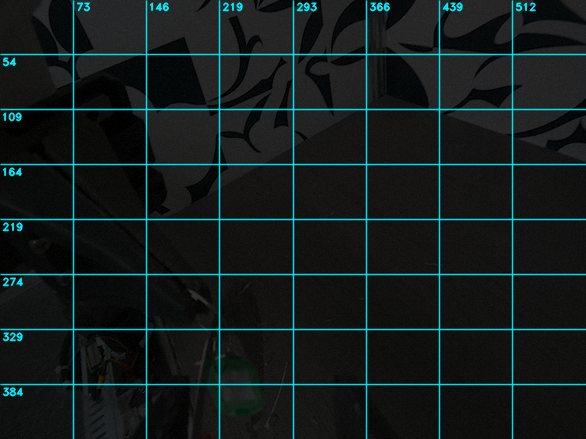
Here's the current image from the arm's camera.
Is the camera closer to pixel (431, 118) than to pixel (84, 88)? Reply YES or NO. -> NO
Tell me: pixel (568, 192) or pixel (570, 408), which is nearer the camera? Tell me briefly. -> pixel (570, 408)
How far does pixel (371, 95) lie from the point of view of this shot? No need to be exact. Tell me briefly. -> 96cm from the camera.
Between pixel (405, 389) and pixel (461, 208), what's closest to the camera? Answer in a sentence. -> Pixel (405, 389) is the nearer one.
